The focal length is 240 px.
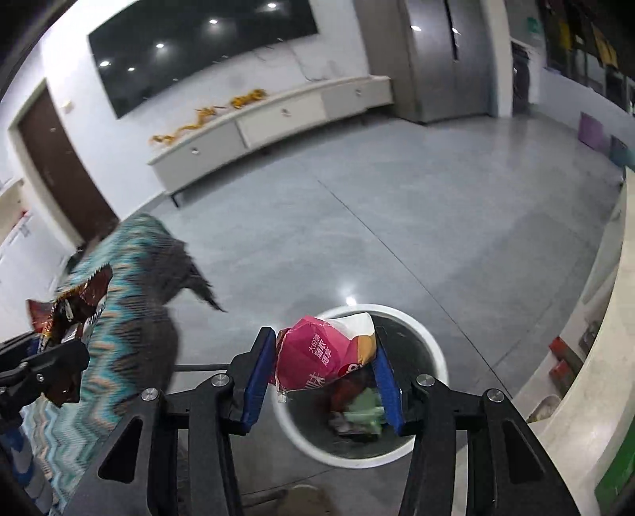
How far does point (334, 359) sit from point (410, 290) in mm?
631

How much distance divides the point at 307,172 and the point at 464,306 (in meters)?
1.042

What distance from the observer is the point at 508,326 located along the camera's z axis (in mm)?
517

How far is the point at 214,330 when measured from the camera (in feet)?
2.413

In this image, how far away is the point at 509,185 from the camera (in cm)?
87.6

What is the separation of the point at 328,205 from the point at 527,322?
86.8 centimetres

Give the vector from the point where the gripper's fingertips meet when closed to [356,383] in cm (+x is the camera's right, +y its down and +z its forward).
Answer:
(6.3, 17.7, 30.1)

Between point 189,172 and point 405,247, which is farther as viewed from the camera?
point 189,172

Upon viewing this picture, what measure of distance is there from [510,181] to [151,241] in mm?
1399

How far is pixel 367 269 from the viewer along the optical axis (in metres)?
0.756

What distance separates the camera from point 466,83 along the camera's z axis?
1.251 meters

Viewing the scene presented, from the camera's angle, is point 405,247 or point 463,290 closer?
point 463,290

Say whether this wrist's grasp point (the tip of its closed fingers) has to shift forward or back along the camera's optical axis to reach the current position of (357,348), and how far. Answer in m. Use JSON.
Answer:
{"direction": "back", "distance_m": 0.035}

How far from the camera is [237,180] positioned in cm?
142.8

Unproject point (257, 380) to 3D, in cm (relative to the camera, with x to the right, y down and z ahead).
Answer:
(-2.3, 3.9, 7.9)

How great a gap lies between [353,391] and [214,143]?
1549mm

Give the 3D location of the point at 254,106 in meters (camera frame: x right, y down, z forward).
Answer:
(-0.424, -1.036, 1.243)

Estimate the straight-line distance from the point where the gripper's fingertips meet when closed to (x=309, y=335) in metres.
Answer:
0.033

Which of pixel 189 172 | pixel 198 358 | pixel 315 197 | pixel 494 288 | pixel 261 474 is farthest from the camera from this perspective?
pixel 189 172

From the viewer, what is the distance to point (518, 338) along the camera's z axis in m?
0.487

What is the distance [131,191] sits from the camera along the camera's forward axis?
4.680ft

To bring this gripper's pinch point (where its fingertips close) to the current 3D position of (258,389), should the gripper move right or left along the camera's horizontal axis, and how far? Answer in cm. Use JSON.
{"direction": "left", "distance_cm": 2.4}

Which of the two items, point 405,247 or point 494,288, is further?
point 405,247

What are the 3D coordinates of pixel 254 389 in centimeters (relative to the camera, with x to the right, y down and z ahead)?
(-2.3, 4.0, 7.4)

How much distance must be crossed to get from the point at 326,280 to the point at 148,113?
170.6 centimetres

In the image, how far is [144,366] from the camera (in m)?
0.179

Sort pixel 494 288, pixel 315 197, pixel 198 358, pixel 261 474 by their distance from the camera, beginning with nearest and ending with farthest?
pixel 261 474, pixel 494 288, pixel 198 358, pixel 315 197
